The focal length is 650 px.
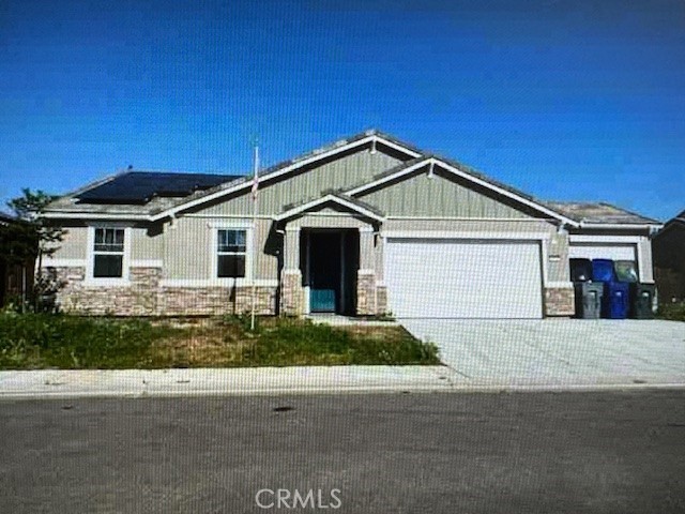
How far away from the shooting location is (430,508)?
4.59m

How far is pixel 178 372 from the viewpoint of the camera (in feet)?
37.3

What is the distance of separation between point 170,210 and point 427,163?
309 inches

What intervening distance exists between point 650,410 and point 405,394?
3.36 metres

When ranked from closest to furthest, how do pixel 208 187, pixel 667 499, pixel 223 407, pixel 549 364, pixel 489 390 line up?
pixel 667 499 < pixel 223 407 < pixel 489 390 < pixel 549 364 < pixel 208 187

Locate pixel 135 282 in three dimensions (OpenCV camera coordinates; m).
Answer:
(-6.06, 0.74, 18.91)

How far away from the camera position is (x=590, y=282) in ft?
66.6

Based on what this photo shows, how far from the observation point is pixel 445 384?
10484 millimetres

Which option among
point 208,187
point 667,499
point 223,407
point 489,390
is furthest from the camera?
point 208,187

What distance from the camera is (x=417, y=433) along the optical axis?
7031 mm

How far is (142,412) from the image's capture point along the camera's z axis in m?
8.20

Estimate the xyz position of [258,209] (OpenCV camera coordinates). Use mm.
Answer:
(-2546, -1443, 19562)

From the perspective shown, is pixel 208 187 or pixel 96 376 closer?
pixel 96 376

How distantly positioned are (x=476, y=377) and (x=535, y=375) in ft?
3.97

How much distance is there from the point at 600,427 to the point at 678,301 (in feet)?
71.3

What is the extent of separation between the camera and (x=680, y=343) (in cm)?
1512

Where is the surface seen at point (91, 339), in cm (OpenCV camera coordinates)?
(-521, 172, 1340)

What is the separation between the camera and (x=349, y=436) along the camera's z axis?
6852 mm

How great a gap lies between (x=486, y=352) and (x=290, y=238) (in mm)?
6907

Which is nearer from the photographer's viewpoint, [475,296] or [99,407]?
[99,407]

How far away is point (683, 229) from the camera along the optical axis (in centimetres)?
3319

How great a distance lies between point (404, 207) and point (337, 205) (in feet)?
7.85

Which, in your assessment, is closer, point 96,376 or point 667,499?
point 667,499
